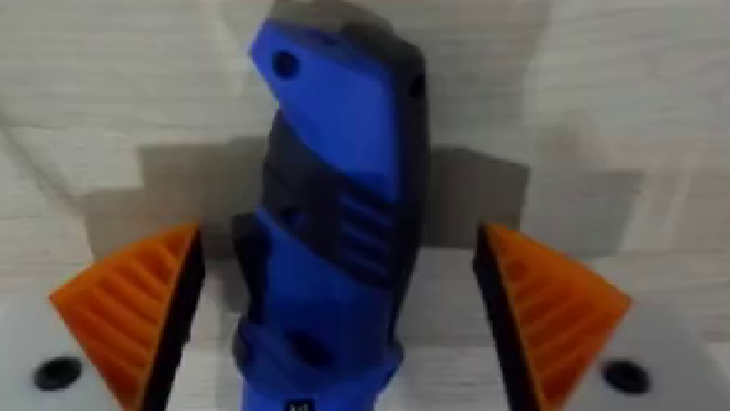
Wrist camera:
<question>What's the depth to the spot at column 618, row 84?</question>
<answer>~7.5 in</answer>
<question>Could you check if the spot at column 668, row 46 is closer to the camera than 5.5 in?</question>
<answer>No</answer>
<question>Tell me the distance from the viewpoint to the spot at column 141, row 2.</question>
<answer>~6.4 in</answer>
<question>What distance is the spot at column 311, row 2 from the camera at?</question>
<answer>~6.6 in</answer>
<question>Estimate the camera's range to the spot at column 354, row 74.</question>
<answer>~5.7 in</answer>
